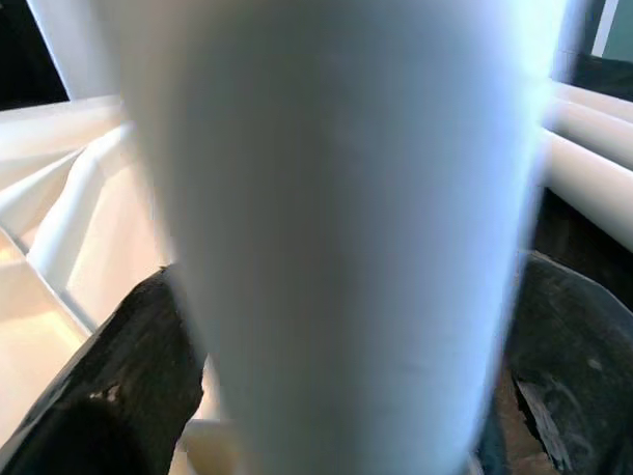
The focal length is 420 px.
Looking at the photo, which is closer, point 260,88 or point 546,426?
point 260,88

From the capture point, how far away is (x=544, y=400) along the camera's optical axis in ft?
0.23

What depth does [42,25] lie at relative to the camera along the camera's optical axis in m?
0.56

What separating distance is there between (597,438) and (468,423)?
0.060ft

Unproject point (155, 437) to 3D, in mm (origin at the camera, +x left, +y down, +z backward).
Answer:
(27, 33, -69)

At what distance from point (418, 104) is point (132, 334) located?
0.05 meters

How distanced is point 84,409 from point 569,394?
2.84 inches

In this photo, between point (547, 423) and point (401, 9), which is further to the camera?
point (547, 423)

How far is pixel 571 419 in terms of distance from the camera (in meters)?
0.07

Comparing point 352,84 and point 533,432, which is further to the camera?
point 533,432

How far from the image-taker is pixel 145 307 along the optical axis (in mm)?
70

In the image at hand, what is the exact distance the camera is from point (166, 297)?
7.2 centimetres

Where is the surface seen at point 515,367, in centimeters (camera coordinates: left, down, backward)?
(-3.7, 2.4, -7.7)

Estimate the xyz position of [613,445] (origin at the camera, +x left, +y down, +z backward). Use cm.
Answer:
(-4.1, 2.9, -5.9)

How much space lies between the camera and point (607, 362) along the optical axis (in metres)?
0.06

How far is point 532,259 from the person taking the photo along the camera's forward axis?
75mm

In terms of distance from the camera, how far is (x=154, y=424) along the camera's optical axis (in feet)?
0.23

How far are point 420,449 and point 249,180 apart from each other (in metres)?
0.05

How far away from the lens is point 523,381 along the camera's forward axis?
0.07 m

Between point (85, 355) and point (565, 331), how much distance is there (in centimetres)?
7.5
